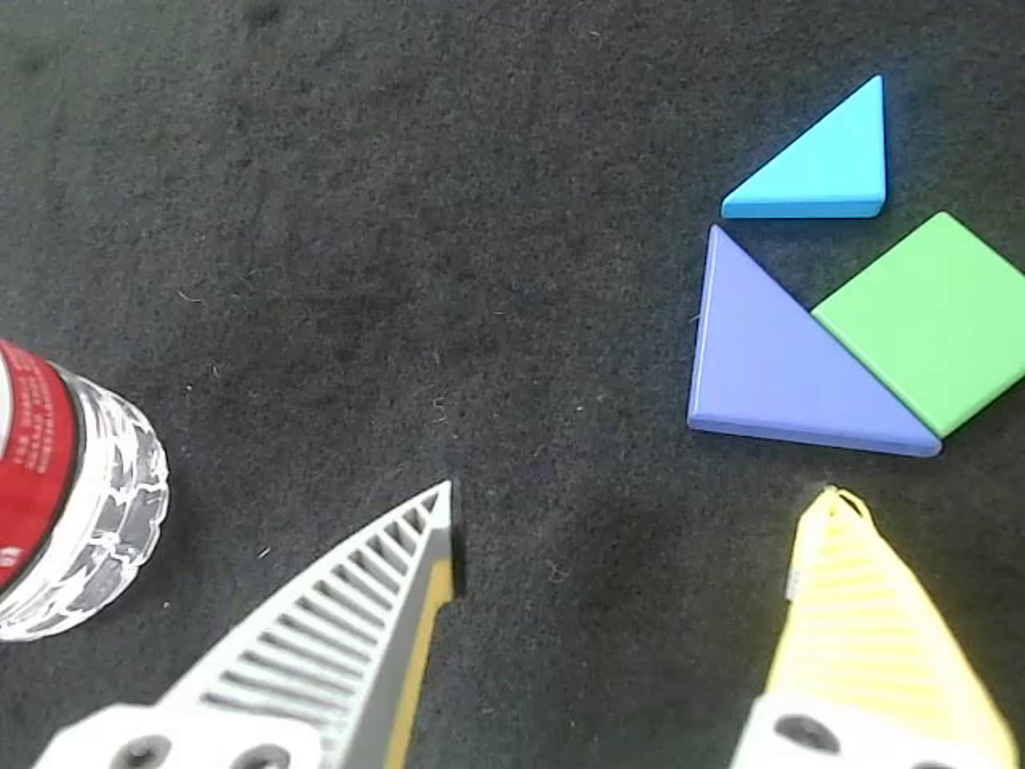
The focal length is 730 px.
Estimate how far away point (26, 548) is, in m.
0.136
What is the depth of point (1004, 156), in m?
0.162
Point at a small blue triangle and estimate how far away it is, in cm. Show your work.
Location: (825, 161)
Endpoints: (797, 140), (859, 217)
Size in the image = sqrt((859 - 797)^2 + (217 - 140)^2) = 99 px
Real size: about 2.2 cm
Depth = focal length * real size / size in the image = 730 * 2.2 / 99 = 16.2 cm
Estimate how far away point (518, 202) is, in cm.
18.6
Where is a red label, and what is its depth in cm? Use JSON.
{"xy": [29, 471], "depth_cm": 13.3}
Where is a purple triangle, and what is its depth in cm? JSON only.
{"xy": [769, 369], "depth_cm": 14.7}
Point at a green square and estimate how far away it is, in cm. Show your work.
Location: (937, 321)
Endpoints: (879, 258), (1011, 385)
Size in the image = sqrt((1011 - 879)^2 + (385 - 258)^2) = 183 px
Real size: about 3.4 cm
Depth = focal length * real size / size in the image = 730 * 3.4 / 183 = 13.6 cm
